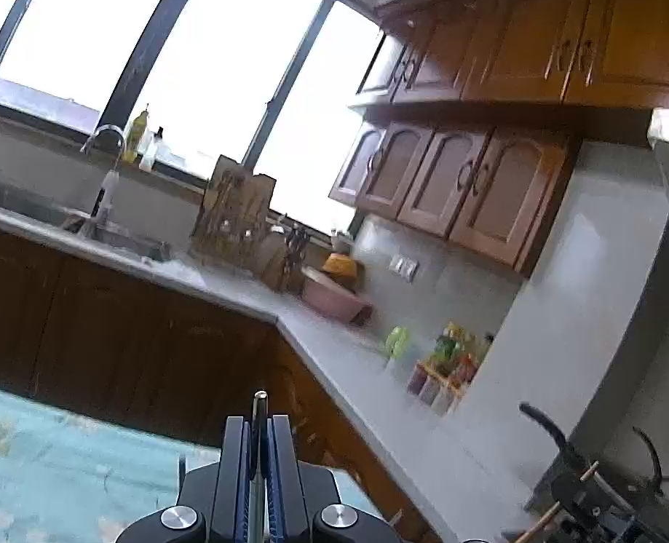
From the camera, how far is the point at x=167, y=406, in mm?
That's 1226 millimeters.
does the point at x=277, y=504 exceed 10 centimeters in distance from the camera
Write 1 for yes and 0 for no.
0
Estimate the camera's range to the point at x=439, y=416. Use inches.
Its depth is about 47 inches.
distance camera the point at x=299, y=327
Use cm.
142 centimeters.
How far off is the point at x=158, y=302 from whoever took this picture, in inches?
Approximately 46 inches.
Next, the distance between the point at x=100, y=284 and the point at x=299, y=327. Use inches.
They're about 24 inches apart.
